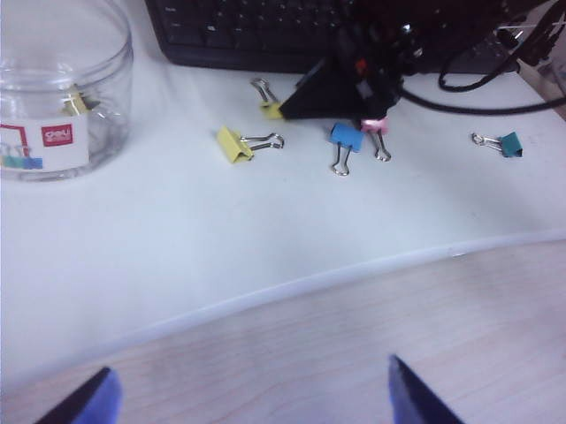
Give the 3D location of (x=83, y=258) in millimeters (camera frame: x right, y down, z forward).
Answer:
(-103, 23, 201)

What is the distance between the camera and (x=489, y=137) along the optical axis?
1.343 feet

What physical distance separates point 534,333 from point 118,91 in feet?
1.213

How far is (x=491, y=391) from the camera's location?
299 mm

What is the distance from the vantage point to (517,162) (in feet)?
1.302

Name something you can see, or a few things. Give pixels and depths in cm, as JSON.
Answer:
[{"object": "blue clip", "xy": [345, 136], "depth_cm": 32.1}]

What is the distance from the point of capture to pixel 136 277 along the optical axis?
204 mm

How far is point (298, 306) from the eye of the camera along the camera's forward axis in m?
0.289

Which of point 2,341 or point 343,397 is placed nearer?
point 2,341

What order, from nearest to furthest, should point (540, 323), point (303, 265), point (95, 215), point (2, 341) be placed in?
point (2, 341) < point (95, 215) < point (303, 265) < point (540, 323)

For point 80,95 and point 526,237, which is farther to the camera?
point 526,237

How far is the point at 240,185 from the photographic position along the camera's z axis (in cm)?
26.4

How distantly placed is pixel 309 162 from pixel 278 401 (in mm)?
163

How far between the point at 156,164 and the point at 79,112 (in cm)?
6.0

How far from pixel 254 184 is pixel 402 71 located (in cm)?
12.5

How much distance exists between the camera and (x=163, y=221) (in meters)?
0.229

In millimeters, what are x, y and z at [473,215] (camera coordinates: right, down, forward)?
(148, 2, 325)

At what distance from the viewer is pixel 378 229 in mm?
281
